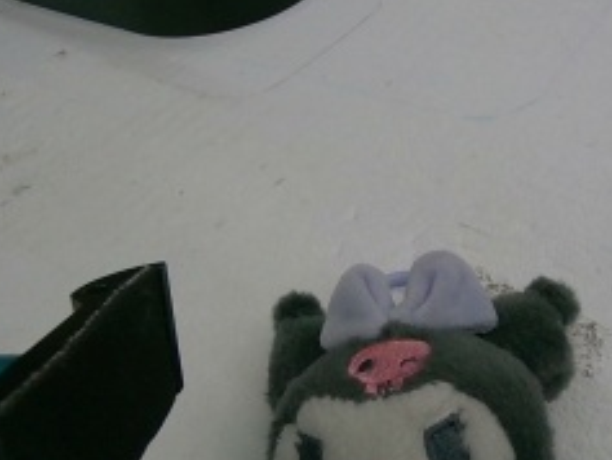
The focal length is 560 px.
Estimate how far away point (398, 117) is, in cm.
27.1
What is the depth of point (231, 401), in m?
0.176
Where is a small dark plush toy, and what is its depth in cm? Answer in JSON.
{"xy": [414, 383], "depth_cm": 11.3}
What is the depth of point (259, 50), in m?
0.334
